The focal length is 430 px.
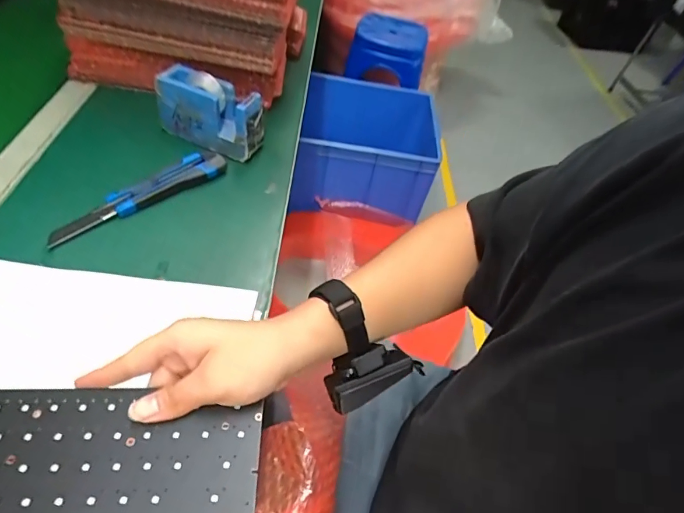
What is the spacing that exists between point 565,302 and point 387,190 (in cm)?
117.0

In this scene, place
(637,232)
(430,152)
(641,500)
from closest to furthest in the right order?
(641,500)
(637,232)
(430,152)

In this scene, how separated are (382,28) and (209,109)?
1.322 m

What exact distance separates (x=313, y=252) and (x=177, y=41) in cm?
84.5

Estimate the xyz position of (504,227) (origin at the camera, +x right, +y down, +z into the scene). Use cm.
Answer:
(13.1, -2.3, 35.0)

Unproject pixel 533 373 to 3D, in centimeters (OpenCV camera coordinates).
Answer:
(10.4, 6.3, 23.6)

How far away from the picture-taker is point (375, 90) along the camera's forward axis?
5.084 ft

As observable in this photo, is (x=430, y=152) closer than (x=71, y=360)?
No

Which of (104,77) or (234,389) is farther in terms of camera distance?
(104,77)

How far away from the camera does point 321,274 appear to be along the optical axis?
147.7 centimetres

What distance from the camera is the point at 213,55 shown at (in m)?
0.599

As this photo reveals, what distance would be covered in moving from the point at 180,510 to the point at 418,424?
17.7cm

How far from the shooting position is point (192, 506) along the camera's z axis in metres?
0.266

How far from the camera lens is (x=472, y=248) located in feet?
1.220

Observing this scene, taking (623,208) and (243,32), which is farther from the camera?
(243,32)

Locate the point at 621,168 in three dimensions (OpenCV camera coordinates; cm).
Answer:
(14.7, -4.6, 22.8)

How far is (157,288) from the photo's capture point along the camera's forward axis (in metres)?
0.432

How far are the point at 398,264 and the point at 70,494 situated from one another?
0.272 m

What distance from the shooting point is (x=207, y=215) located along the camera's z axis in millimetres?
512

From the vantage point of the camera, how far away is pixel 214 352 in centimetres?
28.9

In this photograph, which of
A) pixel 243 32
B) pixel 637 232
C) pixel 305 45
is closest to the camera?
pixel 637 232

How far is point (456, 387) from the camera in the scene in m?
0.306

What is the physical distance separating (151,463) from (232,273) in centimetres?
21.1
